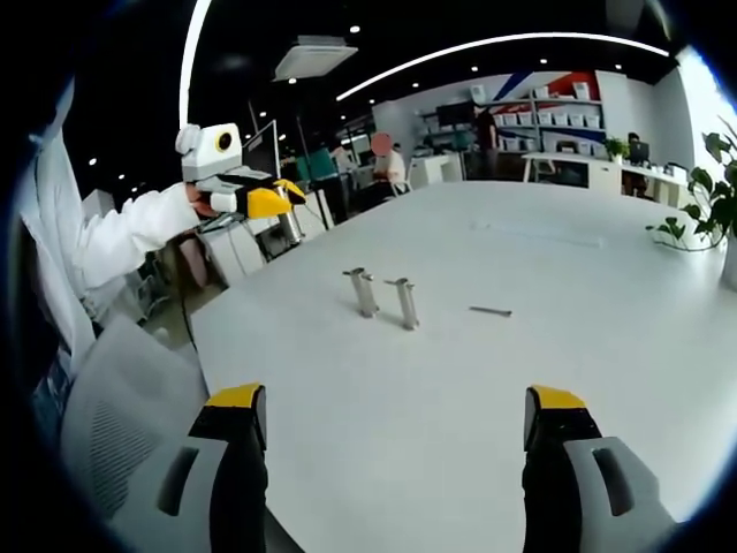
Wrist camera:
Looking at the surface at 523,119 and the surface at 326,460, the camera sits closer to the surface at 326,460.
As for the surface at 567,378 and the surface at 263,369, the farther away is the surface at 263,369.
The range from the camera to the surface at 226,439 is 6 centimetres.
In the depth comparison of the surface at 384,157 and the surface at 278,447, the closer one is the surface at 278,447.
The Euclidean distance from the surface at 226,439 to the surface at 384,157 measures 317 centimetres.
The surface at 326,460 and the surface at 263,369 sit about 16 centimetres from each other.
